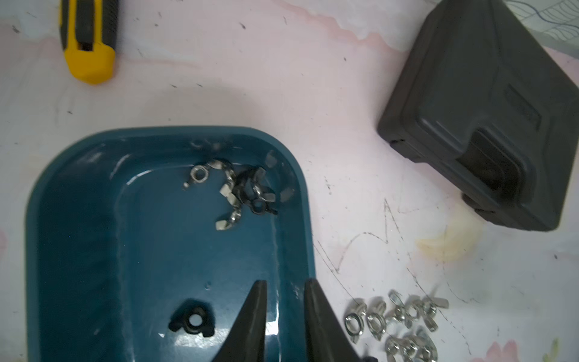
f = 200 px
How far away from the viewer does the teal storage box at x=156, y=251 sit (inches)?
7.1 in
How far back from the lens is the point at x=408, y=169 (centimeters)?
25.9 cm
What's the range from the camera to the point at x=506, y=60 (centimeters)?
22.1 cm
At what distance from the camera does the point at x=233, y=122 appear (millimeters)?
207 mm
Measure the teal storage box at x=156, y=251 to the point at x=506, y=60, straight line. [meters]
0.402 m
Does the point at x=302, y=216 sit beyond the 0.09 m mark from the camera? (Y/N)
Y
